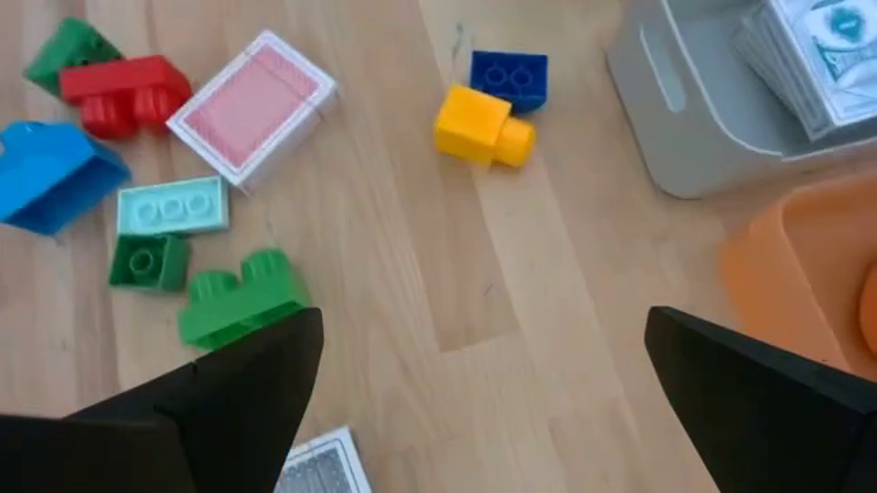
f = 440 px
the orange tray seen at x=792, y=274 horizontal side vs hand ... right
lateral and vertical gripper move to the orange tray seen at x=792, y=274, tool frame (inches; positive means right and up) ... [5.9, -1.0]
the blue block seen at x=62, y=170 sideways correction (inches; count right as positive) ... -9.0
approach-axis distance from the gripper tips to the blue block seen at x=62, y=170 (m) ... 0.157
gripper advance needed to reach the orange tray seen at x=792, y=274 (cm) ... 8.9
